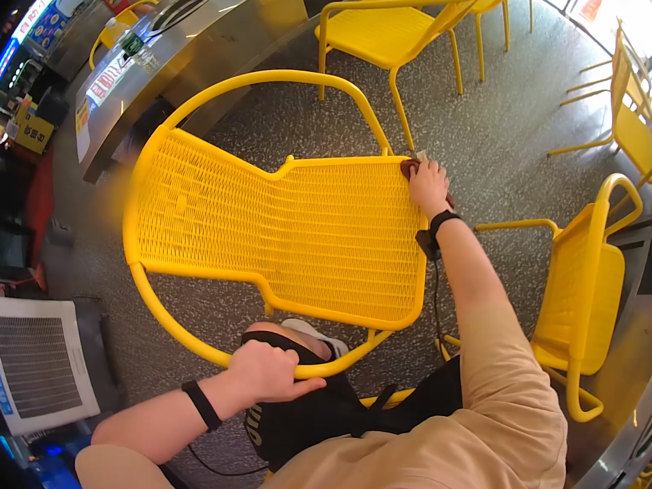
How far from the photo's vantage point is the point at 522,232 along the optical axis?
3.148 ft

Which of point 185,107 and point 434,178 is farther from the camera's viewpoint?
point 434,178

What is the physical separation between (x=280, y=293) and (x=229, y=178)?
0.31m

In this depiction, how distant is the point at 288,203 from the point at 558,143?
1540 mm

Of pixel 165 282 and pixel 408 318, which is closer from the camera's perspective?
pixel 408 318

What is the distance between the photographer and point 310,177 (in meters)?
0.66

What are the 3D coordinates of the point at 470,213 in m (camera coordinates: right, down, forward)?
(0.606, -0.128, 0.980)

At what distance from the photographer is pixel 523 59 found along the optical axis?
103.2cm

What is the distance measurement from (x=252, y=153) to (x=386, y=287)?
0.95m

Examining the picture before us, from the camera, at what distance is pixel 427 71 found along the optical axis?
110.9 centimetres

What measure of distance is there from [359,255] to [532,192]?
1023 millimetres

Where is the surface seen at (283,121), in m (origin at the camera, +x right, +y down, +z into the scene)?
(-0.221, -0.611, 1.190)

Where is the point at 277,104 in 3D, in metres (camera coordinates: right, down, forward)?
(-0.265, -0.733, 1.219)

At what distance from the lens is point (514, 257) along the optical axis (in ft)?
3.12

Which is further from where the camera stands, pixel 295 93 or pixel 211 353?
pixel 295 93

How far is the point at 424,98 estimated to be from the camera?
3.539 ft

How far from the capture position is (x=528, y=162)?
3.206 ft

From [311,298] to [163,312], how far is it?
0.36 metres

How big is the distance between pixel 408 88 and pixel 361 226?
0.93m

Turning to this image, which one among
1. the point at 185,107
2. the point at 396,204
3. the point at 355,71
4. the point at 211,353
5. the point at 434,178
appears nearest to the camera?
the point at 211,353

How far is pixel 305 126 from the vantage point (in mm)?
1160

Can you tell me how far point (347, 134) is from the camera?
112.1cm

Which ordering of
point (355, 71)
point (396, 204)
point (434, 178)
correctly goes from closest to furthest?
point (434, 178)
point (396, 204)
point (355, 71)
